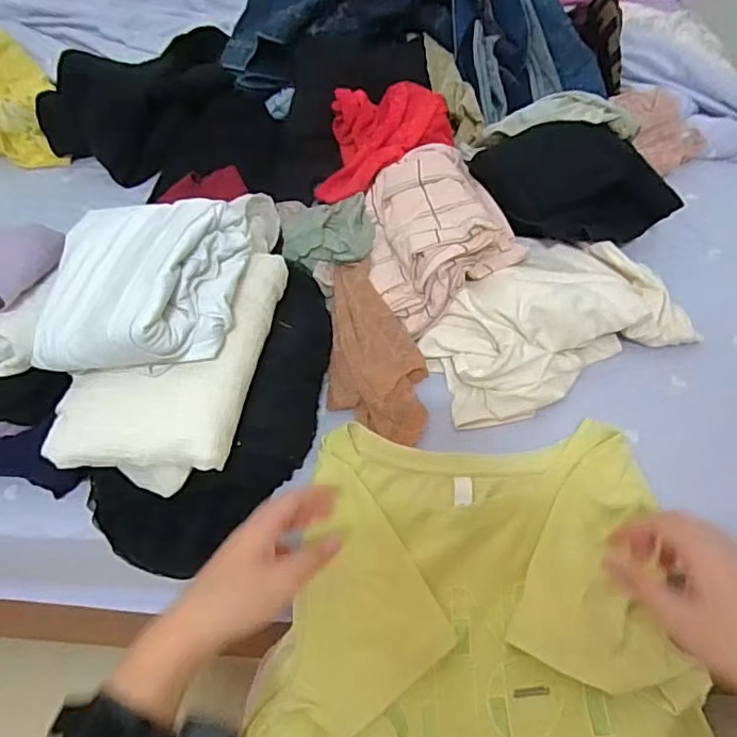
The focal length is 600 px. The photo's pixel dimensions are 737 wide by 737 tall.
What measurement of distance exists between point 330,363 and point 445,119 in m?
0.33

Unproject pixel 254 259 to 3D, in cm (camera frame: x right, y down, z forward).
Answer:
(-10.0, -9.5, 52.1)

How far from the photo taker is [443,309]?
0.59 metres

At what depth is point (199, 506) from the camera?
0.51m

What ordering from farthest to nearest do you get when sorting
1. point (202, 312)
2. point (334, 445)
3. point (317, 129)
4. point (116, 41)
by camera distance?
point (116, 41), point (317, 129), point (334, 445), point (202, 312)

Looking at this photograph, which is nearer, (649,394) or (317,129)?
(649,394)

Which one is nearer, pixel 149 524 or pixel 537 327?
pixel 149 524

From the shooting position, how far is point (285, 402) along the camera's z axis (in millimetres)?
540

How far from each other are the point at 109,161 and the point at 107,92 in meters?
0.09

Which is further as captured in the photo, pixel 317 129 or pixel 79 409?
pixel 317 129

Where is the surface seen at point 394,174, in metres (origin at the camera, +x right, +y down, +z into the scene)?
(0.028, -0.211, 0.651)

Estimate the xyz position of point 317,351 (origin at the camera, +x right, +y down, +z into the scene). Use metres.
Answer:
(-0.050, -0.016, 0.588)

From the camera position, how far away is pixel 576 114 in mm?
645

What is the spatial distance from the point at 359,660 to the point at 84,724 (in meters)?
0.20

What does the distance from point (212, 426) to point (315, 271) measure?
0.21 m

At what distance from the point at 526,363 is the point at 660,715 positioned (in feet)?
0.97

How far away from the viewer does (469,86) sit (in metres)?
0.71

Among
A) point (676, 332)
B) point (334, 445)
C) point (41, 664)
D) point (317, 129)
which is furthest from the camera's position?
point (41, 664)

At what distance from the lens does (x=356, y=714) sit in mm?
432

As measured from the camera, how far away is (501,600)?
1.618 feet

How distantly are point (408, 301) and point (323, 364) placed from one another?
10.6 centimetres

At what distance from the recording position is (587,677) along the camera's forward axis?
433 mm

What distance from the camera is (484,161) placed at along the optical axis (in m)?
0.65
